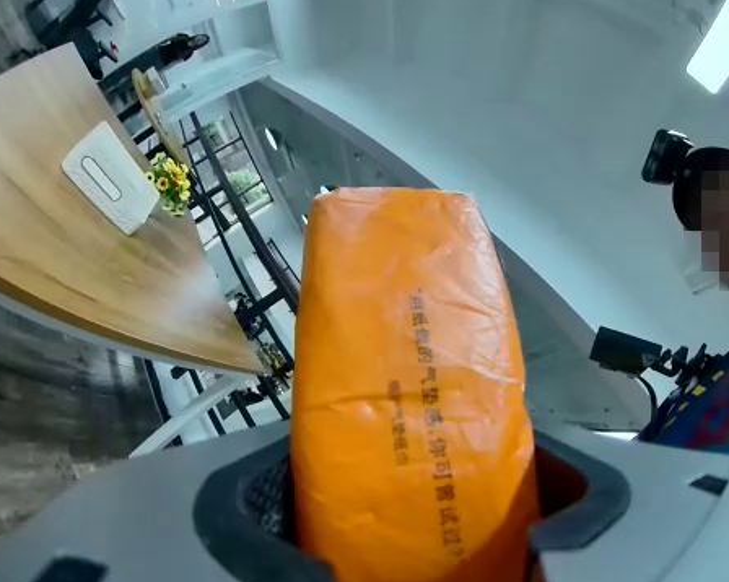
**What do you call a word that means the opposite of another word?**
An antonym

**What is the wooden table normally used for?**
It is normally used for putting things on or for sitting at to work or eat.

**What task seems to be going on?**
The gripper seems to be holding or moving an orange packet.

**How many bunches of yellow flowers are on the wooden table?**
There is one bunch of yellow flowers on the table.

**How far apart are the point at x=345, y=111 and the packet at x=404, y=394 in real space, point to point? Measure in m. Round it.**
2.8

